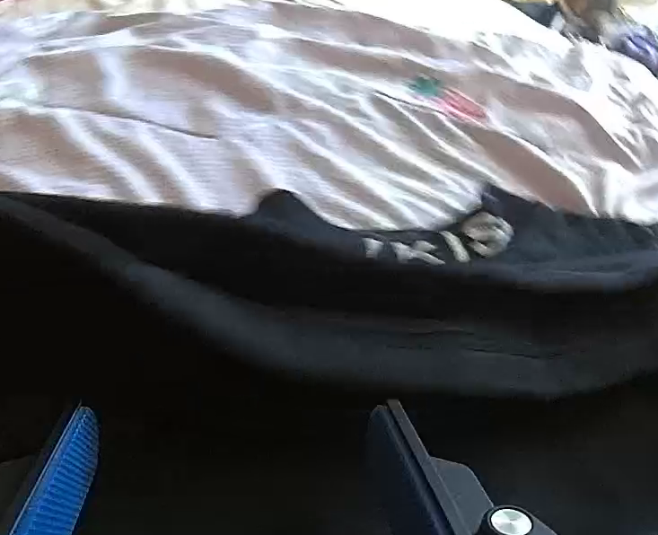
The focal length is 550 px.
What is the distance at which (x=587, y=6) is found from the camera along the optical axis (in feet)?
5.308

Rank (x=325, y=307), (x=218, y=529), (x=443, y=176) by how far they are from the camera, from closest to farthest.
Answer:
(x=218, y=529), (x=325, y=307), (x=443, y=176)

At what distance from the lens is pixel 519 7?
60.65 inches

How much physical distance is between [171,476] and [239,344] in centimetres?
3.8

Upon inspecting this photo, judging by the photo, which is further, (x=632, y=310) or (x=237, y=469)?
(x=632, y=310)

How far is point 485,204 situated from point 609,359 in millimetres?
119

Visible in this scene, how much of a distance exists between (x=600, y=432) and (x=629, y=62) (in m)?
0.721

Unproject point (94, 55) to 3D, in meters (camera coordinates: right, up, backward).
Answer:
(-0.151, 0.144, -0.325)

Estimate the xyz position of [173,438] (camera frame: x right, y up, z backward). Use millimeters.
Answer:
(-38, -44, -132)

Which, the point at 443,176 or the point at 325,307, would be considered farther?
the point at 443,176

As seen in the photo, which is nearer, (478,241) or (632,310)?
(632,310)

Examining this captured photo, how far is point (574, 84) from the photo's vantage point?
53.7cm

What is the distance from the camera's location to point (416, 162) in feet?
1.080

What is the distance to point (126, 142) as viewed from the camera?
0.882 ft

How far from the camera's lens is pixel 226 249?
0.141 m

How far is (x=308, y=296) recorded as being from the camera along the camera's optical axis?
146 millimetres

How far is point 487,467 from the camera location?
0.461 feet

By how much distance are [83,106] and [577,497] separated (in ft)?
1.004

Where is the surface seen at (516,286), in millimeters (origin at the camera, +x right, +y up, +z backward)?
(59, -6, -166)

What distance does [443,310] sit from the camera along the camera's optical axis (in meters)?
0.158

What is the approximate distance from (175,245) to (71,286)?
2.9 centimetres

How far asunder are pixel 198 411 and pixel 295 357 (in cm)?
2.8

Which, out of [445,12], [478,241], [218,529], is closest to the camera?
[218,529]
